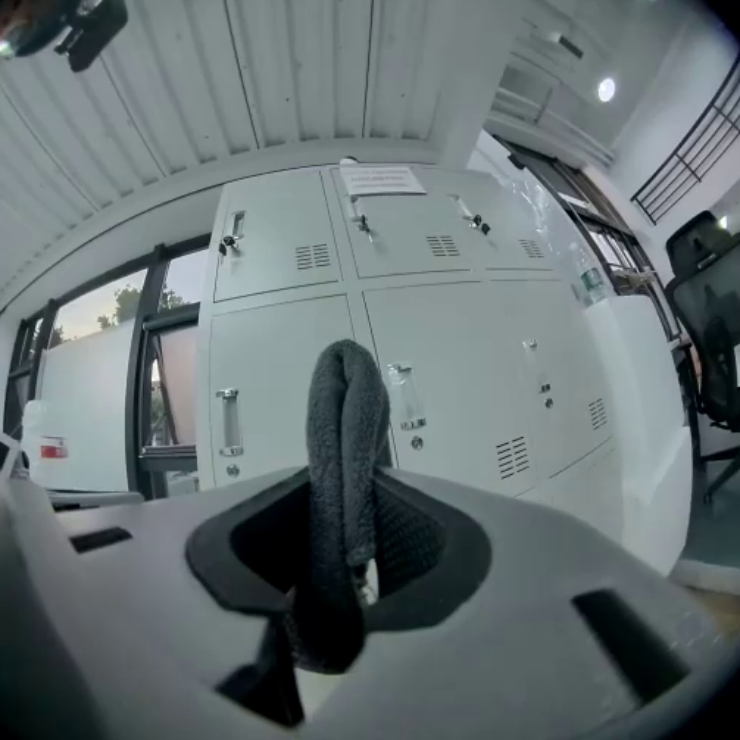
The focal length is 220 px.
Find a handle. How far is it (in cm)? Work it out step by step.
Location: (402, 377)
Endpoints: (397, 362), (414, 429)
Span in the image = sqrt((414 - 397)^2 + (429 - 362)^2) = 69 px
True span: about 11.3 cm
Depth = focal length * true span / span in the image = 220 * 11.3 / 69 = 36.0 cm
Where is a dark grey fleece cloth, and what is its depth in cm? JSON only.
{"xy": [349, 409], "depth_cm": 10.5}
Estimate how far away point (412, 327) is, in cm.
38.6
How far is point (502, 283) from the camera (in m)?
0.422
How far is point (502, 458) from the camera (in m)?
0.315
